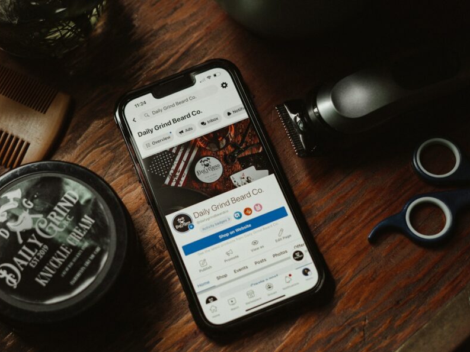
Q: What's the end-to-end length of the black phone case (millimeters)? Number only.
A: 141
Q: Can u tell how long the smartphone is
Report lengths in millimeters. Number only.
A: 142
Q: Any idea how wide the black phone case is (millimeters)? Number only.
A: 74
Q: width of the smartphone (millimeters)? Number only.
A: 73
